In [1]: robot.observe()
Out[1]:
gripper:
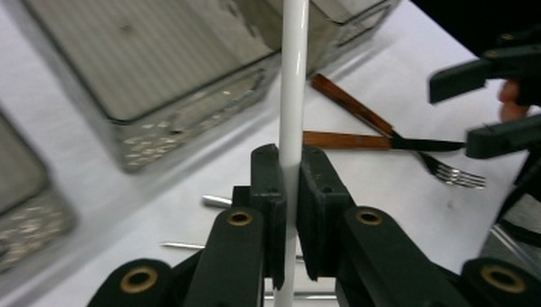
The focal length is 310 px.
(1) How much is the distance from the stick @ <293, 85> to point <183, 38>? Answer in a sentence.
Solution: The distance of the stick @ <293, 85> from point <183, 38> is about 24.3 centimeters.
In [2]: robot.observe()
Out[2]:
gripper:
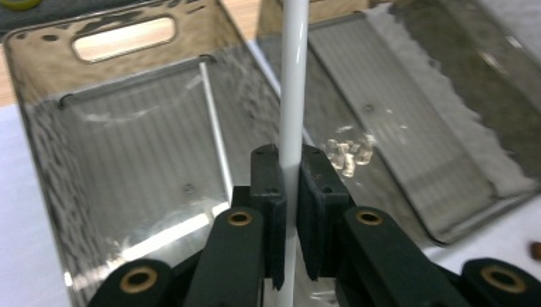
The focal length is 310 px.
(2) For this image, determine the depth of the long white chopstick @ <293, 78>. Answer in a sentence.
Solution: Seen from the camera, the long white chopstick @ <293, 78> lies at a depth of 9.0 centimeters.
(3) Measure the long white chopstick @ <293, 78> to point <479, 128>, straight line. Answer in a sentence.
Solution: The 3D distance between the long white chopstick @ <293, 78> and point <479, 128> comes to 28.2 centimeters.
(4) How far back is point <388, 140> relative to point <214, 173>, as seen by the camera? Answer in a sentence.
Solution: Measured from the camera, point <388, 140> sits behind point <214, 173> by 4.6 centimeters.
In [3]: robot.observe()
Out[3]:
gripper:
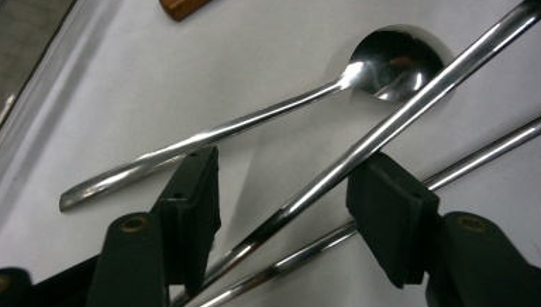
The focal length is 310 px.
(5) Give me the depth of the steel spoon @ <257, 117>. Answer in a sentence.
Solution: The distance between the camera and the steel spoon @ <257, 117> comes out to 12.6 centimeters.
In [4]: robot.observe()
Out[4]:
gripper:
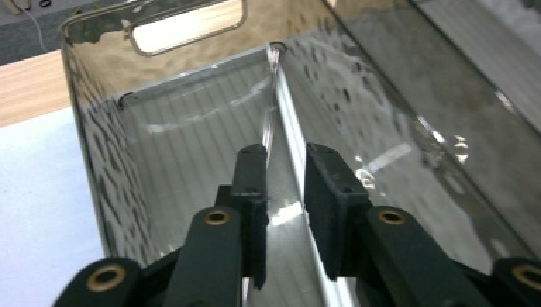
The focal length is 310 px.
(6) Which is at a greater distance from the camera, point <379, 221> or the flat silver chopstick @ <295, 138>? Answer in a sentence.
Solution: Measured from the camera, the farther of point <379, 221> and the flat silver chopstick @ <295, 138> is the flat silver chopstick @ <295, 138>.
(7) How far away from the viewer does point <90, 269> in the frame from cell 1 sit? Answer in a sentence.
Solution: From the look of it, point <90, 269> in the frame from cell 1 is 19.1 centimeters from the camera.
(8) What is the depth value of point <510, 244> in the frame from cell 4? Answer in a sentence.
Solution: Point <510, 244> in the frame from cell 4 has a depth from the camera of 12.9 centimeters.
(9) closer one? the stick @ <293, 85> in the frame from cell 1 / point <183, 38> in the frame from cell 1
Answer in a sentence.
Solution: Of the stick @ <293, 85> in the frame from cell 1 and point <183, 38> in the frame from cell 1, the lower depth value goes to the stick @ <293, 85> in the frame from cell 1.
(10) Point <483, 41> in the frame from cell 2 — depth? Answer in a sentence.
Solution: The scene depth at point <483, 41> in the frame from cell 2 is 30.3 centimeters.
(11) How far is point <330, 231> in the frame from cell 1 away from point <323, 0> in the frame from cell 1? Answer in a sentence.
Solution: The estimated distance from point <323, 0> in the frame from cell 1 to point <330, 231> in the frame from cell 1 is 37.6 centimeters.
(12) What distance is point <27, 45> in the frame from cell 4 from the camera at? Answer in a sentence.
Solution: Point <27, 45> in the frame from cell 4 has a depth from the camera of 114.9 centimeters.
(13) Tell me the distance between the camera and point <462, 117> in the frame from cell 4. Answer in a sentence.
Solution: The z-distance from the camera to point <462, 117> in the frame from cell 4 is 18.1 centimeters.
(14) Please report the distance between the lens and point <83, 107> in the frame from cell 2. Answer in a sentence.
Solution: Point <83, 107> in the frame from cell 2 has a depth from the camera of 26.4 centimeters.
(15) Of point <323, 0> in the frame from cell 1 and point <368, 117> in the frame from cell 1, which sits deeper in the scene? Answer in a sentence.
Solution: When point <323, 0> in the frame from cell 1 and point <368, 117> in the frame from cell 1 are compared by camera distance, the farther is point <323, 0> in the frame from cell 1.
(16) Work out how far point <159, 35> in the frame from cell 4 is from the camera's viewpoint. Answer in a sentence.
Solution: The scene depth at point <159, 35> in the frame from cell 4 is 22.0 centimeters.
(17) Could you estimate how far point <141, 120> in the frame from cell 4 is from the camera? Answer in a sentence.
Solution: Seen from the camera, point <141, 120> in the frame from cell 4 lies at a depth of 23.2 centimeters.
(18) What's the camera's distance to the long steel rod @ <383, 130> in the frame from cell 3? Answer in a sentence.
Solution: The camera is separated from the long steel rod @ <383, 130> in the frame from cell 3 by 8.1 centimeters.
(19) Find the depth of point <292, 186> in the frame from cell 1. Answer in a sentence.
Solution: From the lens, point <292, 186> in the frame from cell 1 is about 9.6 centimeters away.
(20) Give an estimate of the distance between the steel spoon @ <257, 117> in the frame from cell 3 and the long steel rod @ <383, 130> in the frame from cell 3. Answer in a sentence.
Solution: The 3D distance between the steel spoon @ <257, 117> in the frame from cell 3 and the long steel rod @ <383, 130> in the frame from cell 3 comes to 5.8 centimeters.
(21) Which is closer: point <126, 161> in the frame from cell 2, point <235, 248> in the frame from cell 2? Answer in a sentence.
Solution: In the depth comparison of point <126, 161> in the frame from cell 2 and point <235, 248> in the frame from cell 2, the closer one is point <235, 248> in the frame from cell 2.
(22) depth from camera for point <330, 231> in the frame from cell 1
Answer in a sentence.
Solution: The camera sees point <330, 231> in the frame from cell 1 at a depth of 7.7 centimeters.
